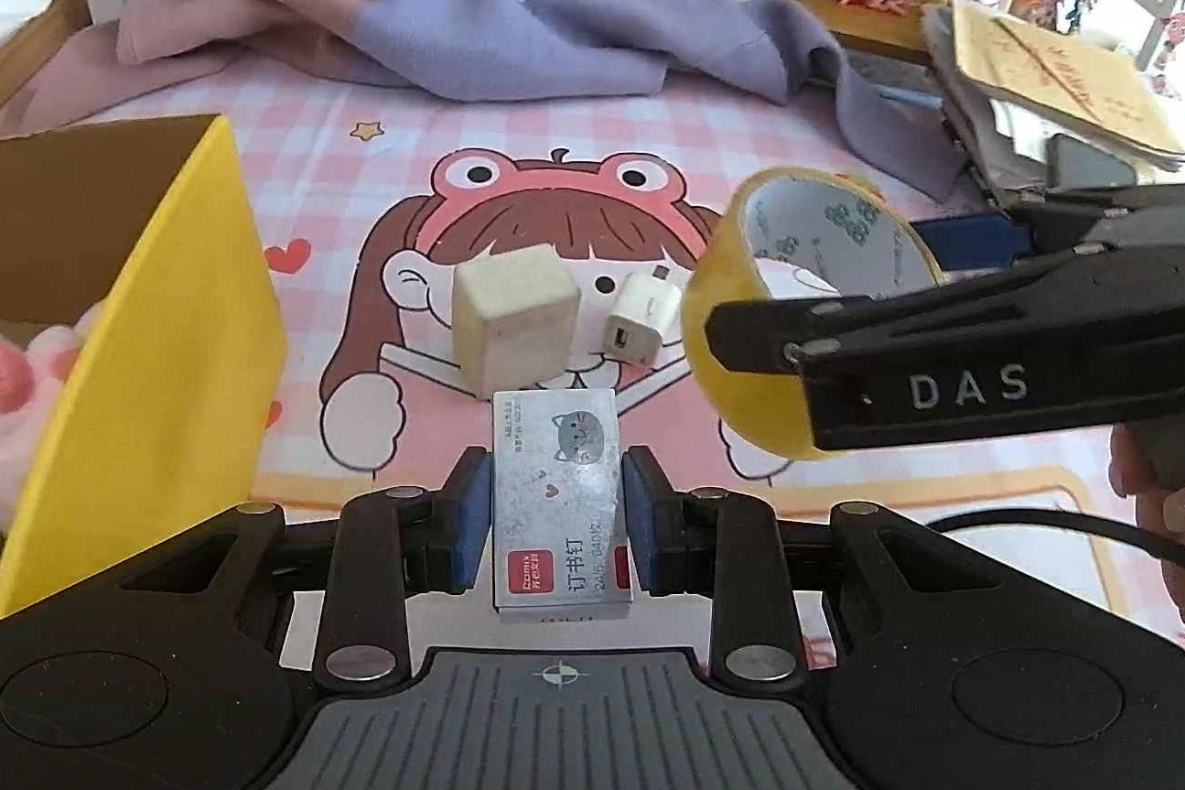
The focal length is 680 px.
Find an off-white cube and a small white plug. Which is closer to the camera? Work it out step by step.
Off-white cube: pixel (518, 299), depth ≈ 24.8 cm
Small white plug: pixel (645, 308), depth ≈ 28.3 cm
Depths: 24.8 < 28.3
Answer: off-white cube
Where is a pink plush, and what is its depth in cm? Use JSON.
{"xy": [15, 386], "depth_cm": 15.7}
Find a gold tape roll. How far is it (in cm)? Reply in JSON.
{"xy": [788, 225], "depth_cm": 23.3}
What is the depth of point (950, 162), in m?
0.436
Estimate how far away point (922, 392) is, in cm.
10.1
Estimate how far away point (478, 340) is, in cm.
25.0
